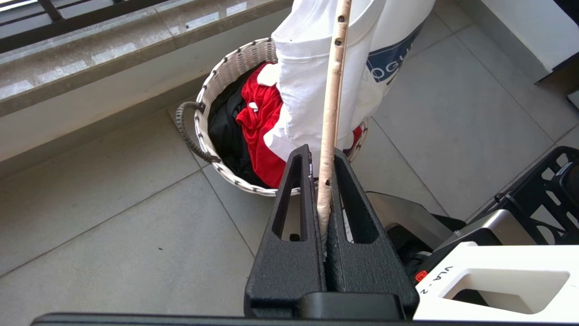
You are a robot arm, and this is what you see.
Operator: What's the camera's distance to pixel (462, 290) (metres)?
Robot: I'd say 0.391 m.
Operator: What's the camera's distance to pixel (510, 303) (metres)?
Robot: I'd say 0.346 m.
Operator: Between pixel (510, 303) and pixel (462, 290), what's the distance (metres)?
Robot: About 0.054 m, straight-line.
